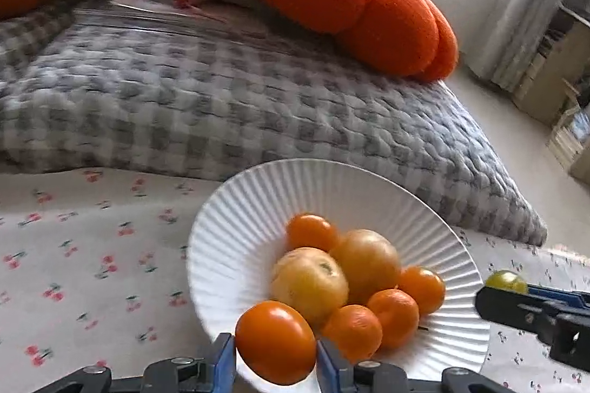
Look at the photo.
**Question:** compared to the orange tomato at <276, 344>, is the pale yellow fruit at <309, 281> closer to or farther from the camera? Format: JSON
**Answer:** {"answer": "farther"}

**Question:** Is the orange tomato at <276, 344> over 10 mm across? Format: JSON
**Answer:** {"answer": true}

**Question:** Starting at the white ribbed plate at <237, 232> in the picture, would you move down or up to reach the orange tomato at <276, 344>? Format: JSON
**Answer:** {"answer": "down"}

**Question:** Does sliding the white ribbed plate at <237, 232> across to the orange tomato at <276, 344> bring it closer to the camera or take it farther from the camera? Format: JSON
**Answer:** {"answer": "closer"}

**Question:** Image-space vertical direction of the pale yellow fruit at <309, 281> relative to the orange tomato at <276, 344>: up or down? Format: JSON
**Answer:** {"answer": "up"}

